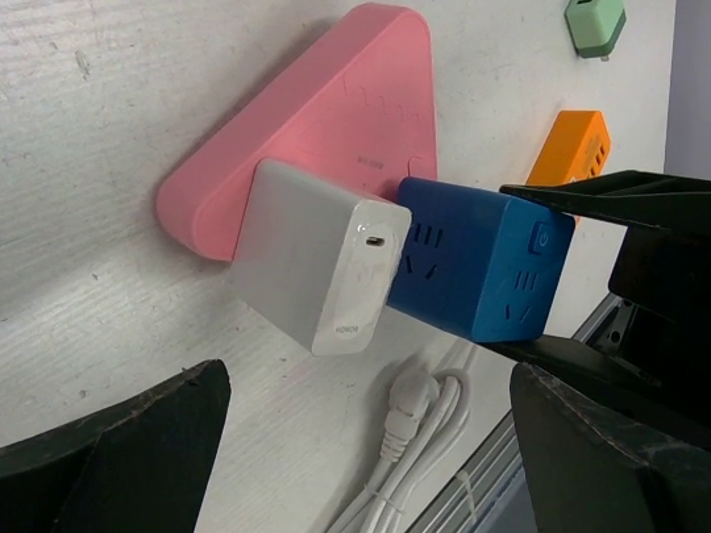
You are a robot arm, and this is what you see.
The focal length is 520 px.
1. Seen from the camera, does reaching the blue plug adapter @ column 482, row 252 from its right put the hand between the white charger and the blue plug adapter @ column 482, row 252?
No
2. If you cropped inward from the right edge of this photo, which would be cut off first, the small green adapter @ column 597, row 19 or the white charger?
The small green adapter
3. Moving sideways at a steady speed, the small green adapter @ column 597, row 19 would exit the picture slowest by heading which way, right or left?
Left
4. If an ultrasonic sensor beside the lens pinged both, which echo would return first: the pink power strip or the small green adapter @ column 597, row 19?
The pink power strip
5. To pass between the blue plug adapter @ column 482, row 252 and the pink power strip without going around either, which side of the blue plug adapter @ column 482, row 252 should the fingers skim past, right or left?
Left
